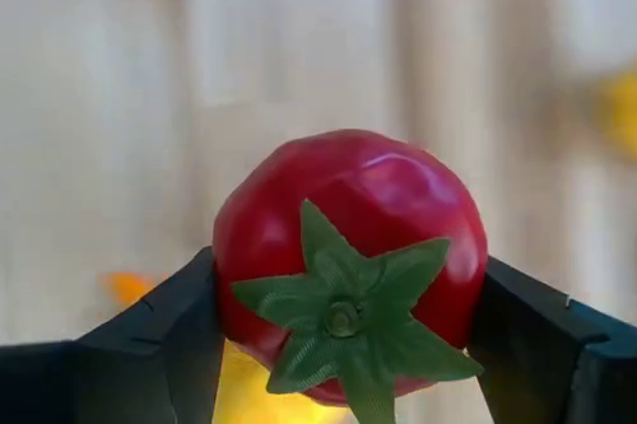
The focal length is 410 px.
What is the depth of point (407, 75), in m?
0.193
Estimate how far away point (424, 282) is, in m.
0.077
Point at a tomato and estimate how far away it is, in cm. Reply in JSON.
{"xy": [389, 195], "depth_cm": 7.9}
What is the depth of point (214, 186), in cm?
18.5
